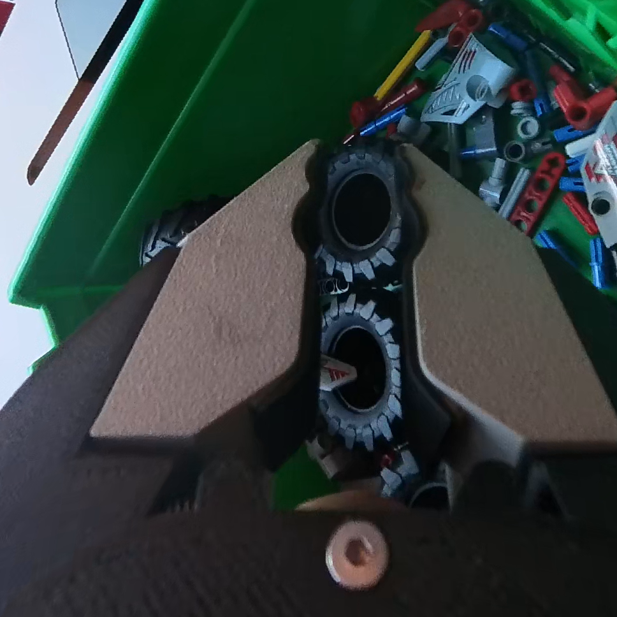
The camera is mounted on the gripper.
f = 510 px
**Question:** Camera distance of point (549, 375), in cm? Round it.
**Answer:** The camera is 7 centimeters from point (549, 375).

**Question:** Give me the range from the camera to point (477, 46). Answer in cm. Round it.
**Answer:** That's 15 centimeters.

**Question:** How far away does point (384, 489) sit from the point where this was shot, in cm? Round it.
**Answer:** Its depth is about 19 centimeters.

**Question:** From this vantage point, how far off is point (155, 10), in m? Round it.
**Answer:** I'd say 0.13 meters.

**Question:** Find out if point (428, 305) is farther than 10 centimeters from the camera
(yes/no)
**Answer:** no

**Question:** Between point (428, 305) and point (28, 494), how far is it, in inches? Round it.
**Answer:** 2 inches

